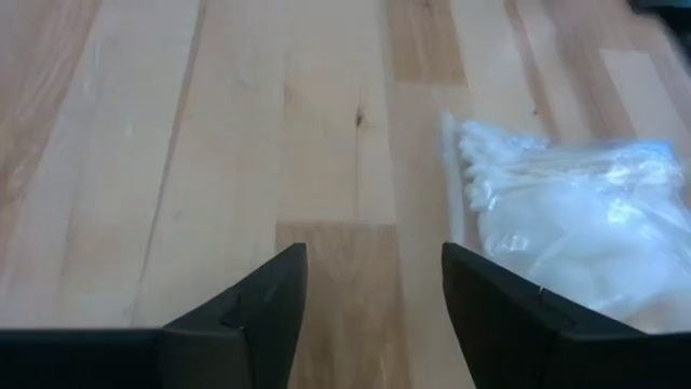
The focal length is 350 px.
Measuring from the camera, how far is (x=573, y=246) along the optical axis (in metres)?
0.109

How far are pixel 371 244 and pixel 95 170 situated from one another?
0.107m

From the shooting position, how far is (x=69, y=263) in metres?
0.115

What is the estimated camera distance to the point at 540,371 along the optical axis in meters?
0.061

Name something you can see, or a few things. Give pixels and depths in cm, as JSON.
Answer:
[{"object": "bag", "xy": [571, 233], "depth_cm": 11.0}]

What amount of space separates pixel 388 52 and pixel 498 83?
0.058m

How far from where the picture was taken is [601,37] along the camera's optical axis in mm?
203

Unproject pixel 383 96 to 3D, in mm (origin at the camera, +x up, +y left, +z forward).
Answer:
(47, -17, 162)

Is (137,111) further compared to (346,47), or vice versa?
(346,47)

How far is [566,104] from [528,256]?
0.108 meters

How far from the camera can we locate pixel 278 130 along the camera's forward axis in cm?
14.7

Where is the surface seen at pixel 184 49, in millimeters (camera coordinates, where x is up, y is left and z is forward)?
(68, 75, 158)

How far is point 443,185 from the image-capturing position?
0.147 m

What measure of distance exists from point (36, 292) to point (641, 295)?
190mm

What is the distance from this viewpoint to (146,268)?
118 millimetres

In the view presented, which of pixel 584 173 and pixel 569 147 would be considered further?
pixel 569 147

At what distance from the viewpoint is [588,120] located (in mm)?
174
